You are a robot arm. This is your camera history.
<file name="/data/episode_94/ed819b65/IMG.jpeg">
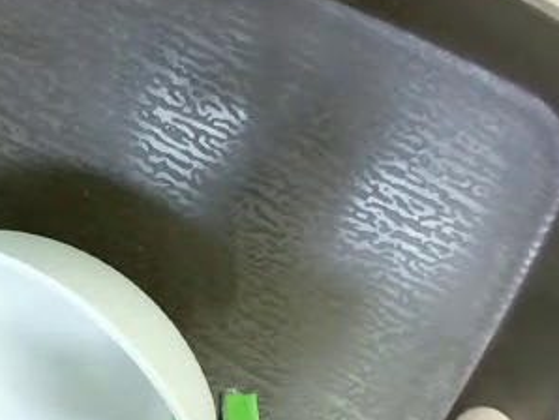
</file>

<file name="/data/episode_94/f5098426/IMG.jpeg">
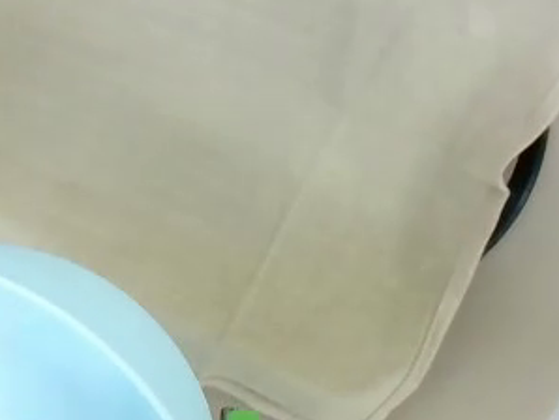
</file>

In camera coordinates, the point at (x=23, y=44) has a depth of 37 centimeters.
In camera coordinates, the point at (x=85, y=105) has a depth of 37 centimeters.
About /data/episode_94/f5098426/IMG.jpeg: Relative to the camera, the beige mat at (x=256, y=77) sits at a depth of 36 centimeters.
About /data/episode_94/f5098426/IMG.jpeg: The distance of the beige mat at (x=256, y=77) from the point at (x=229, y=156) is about 5 centimeters.
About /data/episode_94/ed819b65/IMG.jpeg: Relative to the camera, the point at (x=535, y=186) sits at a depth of 18 centimeters.
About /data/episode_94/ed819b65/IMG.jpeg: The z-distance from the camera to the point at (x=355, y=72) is 17 centimeters.
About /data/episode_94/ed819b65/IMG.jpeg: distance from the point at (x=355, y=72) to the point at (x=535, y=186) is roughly 6 centimeters
